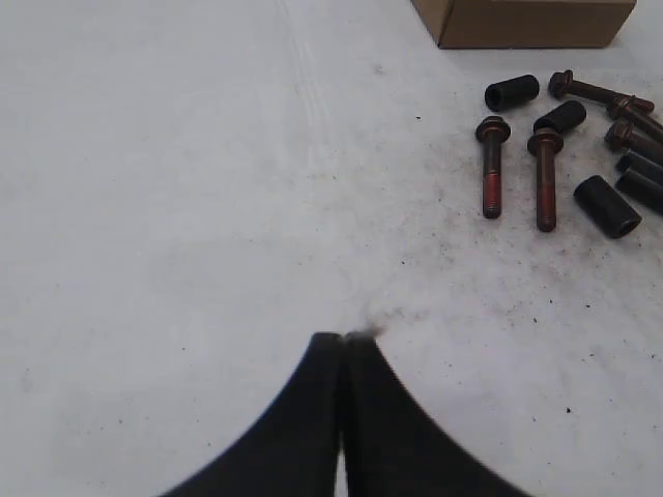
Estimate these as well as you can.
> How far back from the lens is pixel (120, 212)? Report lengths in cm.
25.1 cm
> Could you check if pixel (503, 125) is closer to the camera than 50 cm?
Yep
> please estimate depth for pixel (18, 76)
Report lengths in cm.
30.8 cm
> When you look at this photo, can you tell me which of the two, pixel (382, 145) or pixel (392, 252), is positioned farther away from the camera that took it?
Pixel (382, 145)
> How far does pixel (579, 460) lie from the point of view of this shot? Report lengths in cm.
20.1 cm
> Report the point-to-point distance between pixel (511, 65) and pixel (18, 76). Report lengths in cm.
33.5 cm
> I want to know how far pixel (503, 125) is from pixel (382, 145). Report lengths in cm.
7.5 cm
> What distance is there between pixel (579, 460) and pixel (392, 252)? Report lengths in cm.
11.7 cm
